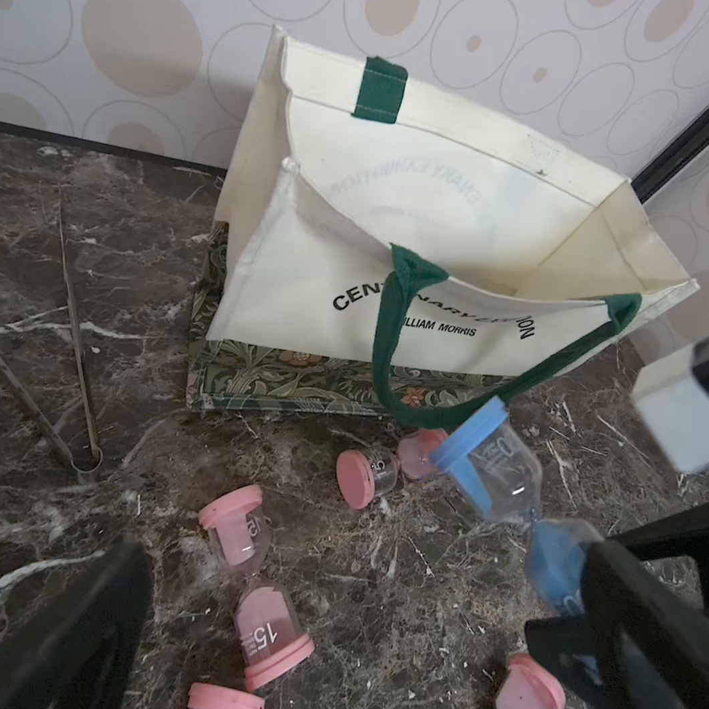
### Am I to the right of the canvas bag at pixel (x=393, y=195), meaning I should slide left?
no

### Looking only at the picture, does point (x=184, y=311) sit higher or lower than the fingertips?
higher

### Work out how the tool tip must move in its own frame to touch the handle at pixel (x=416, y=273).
right: 2.7 cm / up: 0.0 cm / forward: 15.2 cm

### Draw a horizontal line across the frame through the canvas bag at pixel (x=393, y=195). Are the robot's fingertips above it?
no

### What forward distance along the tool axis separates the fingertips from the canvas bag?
about 33.5 cm

